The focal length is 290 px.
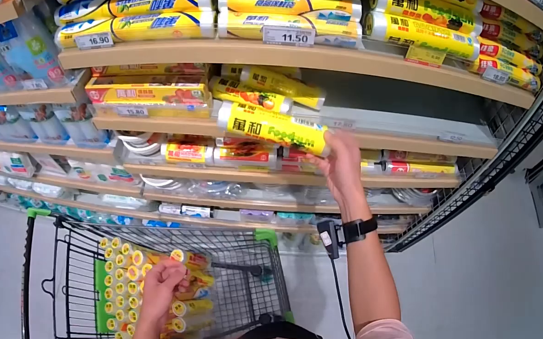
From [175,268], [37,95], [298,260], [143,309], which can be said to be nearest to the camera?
[143,309]

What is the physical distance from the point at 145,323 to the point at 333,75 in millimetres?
662

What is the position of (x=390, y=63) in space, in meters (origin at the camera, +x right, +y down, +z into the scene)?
(0.242, -0.201, 0.502)

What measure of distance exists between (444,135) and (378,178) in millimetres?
284

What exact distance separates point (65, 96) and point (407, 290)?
2136 millimetres

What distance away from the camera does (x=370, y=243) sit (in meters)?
0.45

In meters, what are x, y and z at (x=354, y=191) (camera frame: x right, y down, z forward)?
(0.143, 0.038, 0.473)

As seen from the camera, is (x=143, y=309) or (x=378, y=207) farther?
(x=378, y=207)

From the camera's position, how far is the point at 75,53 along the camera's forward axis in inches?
17.85

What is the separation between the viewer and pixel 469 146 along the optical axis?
67.8 cm

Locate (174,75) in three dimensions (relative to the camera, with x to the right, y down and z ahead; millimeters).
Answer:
(-223, -220, 612)

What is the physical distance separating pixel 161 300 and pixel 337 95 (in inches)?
23.21

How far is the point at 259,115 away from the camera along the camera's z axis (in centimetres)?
48.7

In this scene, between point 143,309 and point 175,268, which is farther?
point 175,268

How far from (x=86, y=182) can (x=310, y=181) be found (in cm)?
89.6

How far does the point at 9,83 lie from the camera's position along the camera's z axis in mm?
515

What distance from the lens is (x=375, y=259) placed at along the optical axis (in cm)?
43.9

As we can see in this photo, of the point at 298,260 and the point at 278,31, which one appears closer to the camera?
the point at 278,31

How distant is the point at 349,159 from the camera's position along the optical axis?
47.4 centimetres

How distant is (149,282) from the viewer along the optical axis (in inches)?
17.99

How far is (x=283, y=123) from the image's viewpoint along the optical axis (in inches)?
19.26

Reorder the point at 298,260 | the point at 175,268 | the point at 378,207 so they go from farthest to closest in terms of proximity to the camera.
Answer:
the point at 298,260 → the point at 378,207 → the point at 175,268

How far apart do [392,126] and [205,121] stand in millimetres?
464
